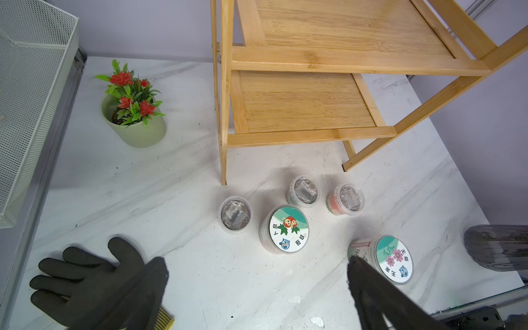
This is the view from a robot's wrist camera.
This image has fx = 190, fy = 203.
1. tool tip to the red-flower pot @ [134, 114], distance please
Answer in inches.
It's 14.6 in.
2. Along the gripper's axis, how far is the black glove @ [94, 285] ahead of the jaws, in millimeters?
About 128 mm, forward only.
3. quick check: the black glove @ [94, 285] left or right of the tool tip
Left!
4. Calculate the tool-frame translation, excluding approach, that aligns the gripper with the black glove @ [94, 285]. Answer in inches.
It's 11.0 in left and 8.9 in down in the gripper's frame.
